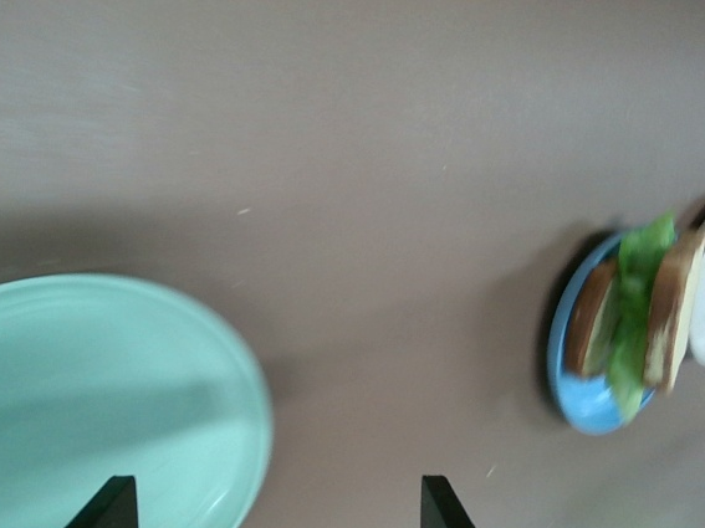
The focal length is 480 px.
At which pixel can you see a blue plate, and how far away, in inches?
<582, 406>, 18 inches
Aligning with the sandwich seen at <640, 311>. Lateral correction? Vertical correction?
Right: 10 inches, up: 2 inches
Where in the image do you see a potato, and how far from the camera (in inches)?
I can't answer that: there isn't a potato in the photo.
